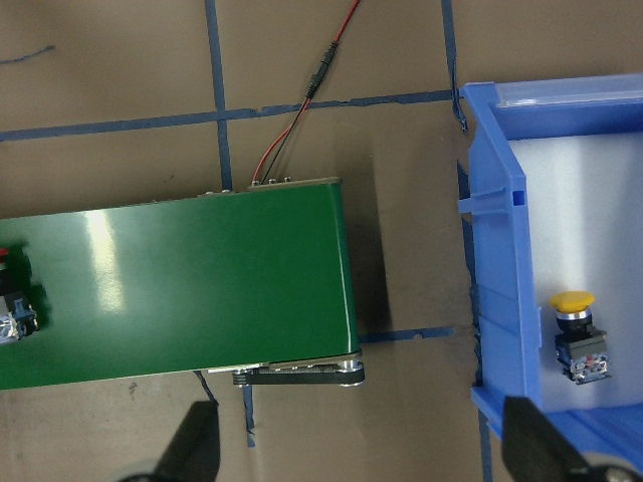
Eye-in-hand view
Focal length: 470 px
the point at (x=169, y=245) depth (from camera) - 405 millimeters
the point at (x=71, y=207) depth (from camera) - 475 millimeters
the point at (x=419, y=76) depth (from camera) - 467 millimeters
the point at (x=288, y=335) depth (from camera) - 405 millimeters
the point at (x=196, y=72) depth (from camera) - 470 millimeters
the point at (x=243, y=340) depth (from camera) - 406 millimeters
